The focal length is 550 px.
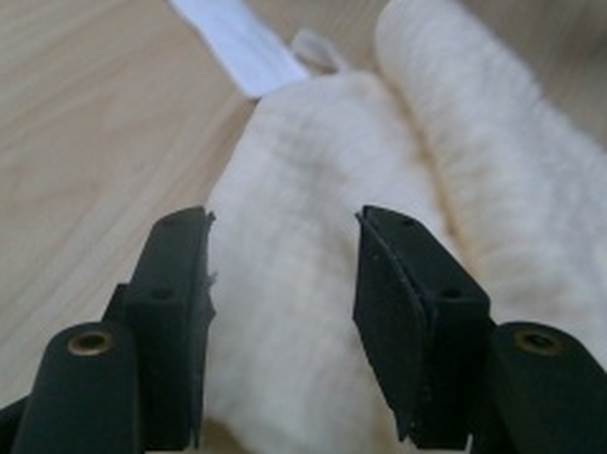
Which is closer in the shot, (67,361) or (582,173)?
(67,361)

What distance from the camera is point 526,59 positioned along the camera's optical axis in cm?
25.4

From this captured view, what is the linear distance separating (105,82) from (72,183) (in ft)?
0.144

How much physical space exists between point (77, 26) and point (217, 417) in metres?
0.151

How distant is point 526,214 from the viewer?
0.417 feet

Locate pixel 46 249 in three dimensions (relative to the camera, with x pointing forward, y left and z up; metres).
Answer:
(0.141, 0.069, -0.006)

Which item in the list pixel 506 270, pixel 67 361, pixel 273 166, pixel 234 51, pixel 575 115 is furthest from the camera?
pixel 575 115

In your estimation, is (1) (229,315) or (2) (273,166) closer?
(1) (229,315)

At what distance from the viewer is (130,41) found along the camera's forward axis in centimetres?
19.3

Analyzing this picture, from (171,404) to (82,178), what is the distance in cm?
10.5

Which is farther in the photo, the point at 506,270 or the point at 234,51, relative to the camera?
the point at 234,51

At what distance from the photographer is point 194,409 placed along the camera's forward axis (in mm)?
74

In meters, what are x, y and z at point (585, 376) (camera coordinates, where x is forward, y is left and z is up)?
(0.065, -0.031, -0.016)

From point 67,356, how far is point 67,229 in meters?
0.094

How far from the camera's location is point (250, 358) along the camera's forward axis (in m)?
0.118

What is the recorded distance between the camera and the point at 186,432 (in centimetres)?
7.1

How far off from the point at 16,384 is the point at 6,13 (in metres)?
0.135

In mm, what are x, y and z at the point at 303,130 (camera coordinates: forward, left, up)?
(173, 1, 30)

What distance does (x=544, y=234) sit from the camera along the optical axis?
0.409 feet

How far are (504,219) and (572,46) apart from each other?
18.3cm

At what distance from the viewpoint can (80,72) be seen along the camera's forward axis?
0.585 feet

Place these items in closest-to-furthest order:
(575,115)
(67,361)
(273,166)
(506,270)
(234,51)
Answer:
(67,361), (506,270), (273,166), (234,51), (575,115)

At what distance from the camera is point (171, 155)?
0.170 meters
